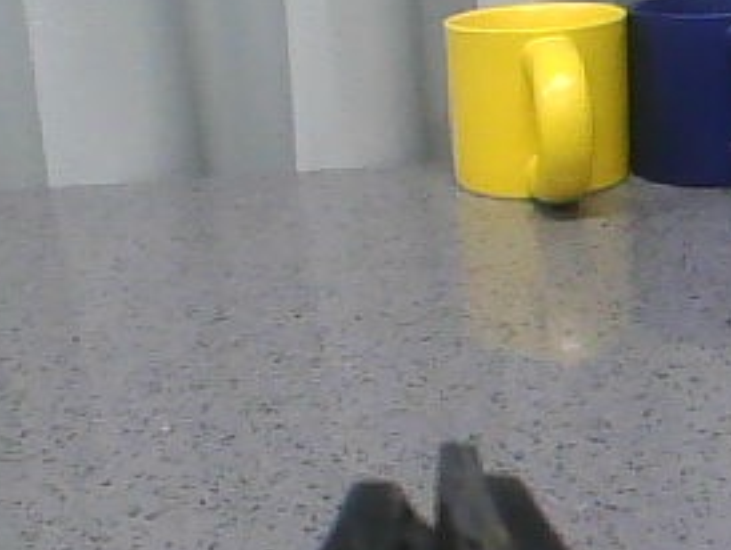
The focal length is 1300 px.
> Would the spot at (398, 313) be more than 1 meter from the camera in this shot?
No
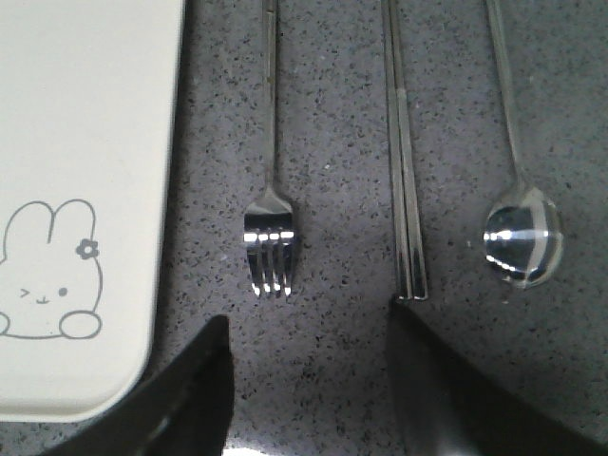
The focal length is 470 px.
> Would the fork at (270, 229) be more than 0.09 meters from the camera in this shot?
Yes
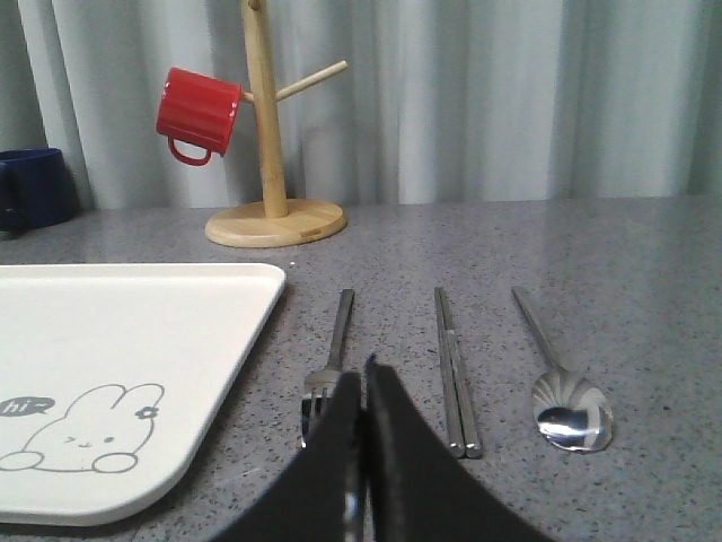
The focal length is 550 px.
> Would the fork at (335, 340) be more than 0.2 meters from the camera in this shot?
Yes
